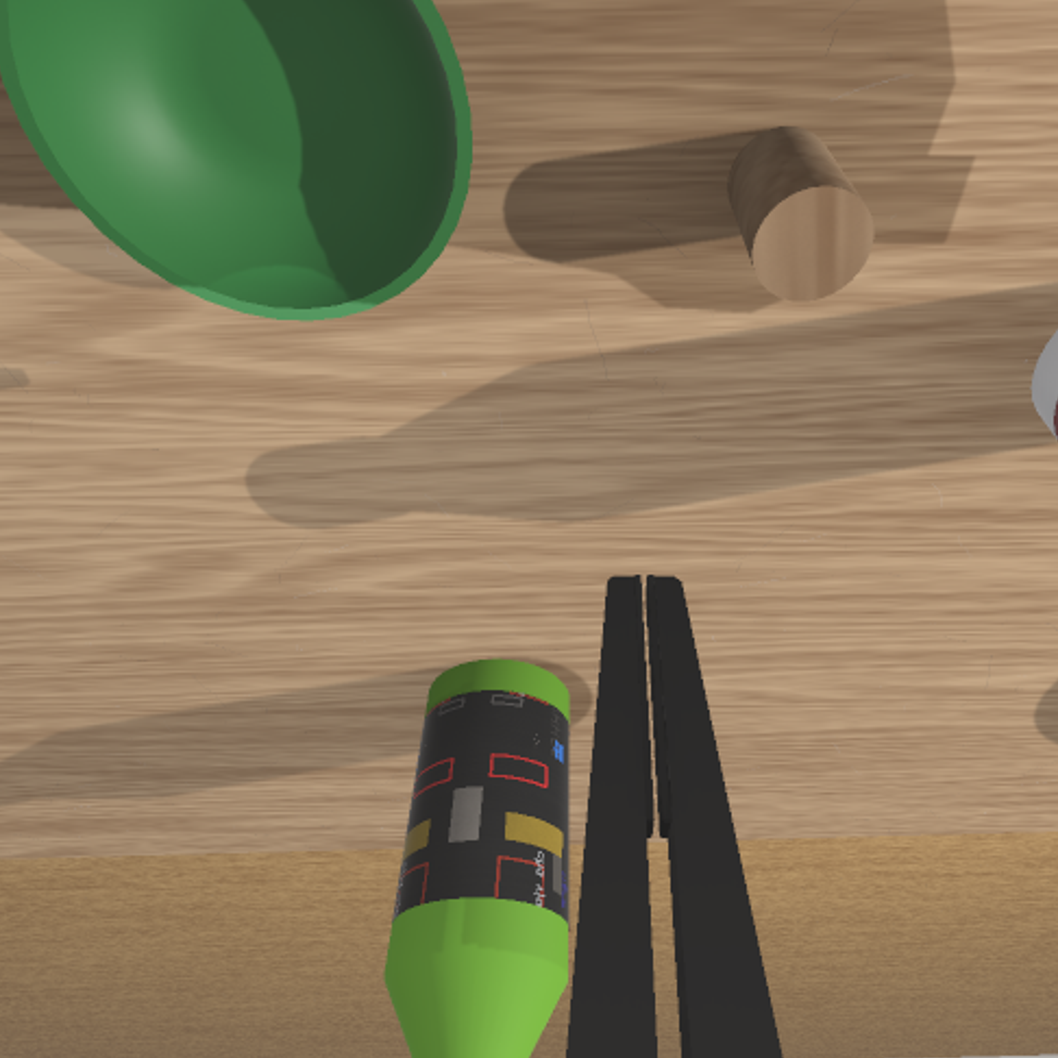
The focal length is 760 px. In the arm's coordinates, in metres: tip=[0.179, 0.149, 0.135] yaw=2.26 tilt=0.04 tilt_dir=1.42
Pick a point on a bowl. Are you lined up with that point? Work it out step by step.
Bowl: pixel (240, 103)
Spot straight below the gripper: (617, 283)
Gap right in the picture ≈ -0.084 m
Gap up in the picture ≈ 0.043 m
Picture right, in the arm's axes = (cos(yaw), sin(yaw)) = (cos(2.26), sin(2.26)) = (-0.636, 0.772)
Picture up, in the arm's axes = (-sin(yaw), cos(yaw)) = (-0.772, -0.636)
Move = gap right × picture right + gap up × picture up = -0.084 × (-0.636, 0.772) + 0.043 × (-0.772, -0.636) = (0.020, -0.092) m
Target = tip + move = (0.179, 0.149) + (0.020, -0.092) = (0.199, 0.057) m
Length of the move = √(0.020² + (-0.092)²) = 0.094 m
Lined up (within 0.02 m)? 0.094 ≥ 0.02, so no
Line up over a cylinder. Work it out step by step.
Cylinder: pixel (797, 214)
Spot straight below the gripper: (617, 283)
Gap right in the picture ≈ 0.033 m
Gap up in the picture ≈ 0.034 m
Picture right, in the arm's axes = (cos(yaw), sin(yaw)) = (cos(2.26), sin(2.26)) = (-0.636, 0.772)
Picture up, in the arm's axes = (-sin(yaw), cos(yaw)) = (-0.772, -0.636)
Move = gap right × picture right + gap up × picture up = 0.033 × (-0.636, 0.772) + 0.034 × (-0.772, -0.636) = (-0.047, 0.004) m
Target = tip + move = (0.179, 0.149) + (-0.047, 0.004) = (0.132, 0.153) m
Length of the move = √((-0.047)² + 0.004²) = 0.047 m
Lined up before the move (within 0.02 m)? 0.047 ≥ 0.02, so no
